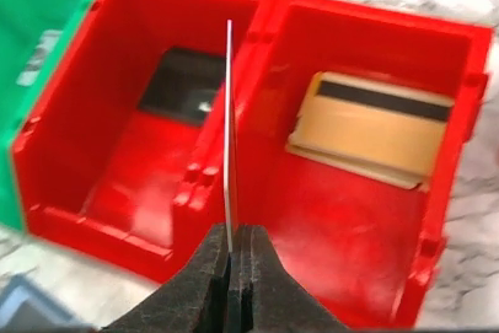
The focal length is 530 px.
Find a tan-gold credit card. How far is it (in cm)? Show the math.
Position in the image: (371, 123)
Endpoints: (355, 172), (382, 83)
Span in pixels = √((382 − 355)² + (172 − 83)²) = 93 px
Physical span ≈ 6.1 cm
Distance from the camera = focal length × physical span ÷ span in pixels = 530 × 6.1 ÷ 93 = 34.8 cm
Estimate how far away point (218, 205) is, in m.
0.277
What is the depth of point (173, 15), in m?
0.359
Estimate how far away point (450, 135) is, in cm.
25.4
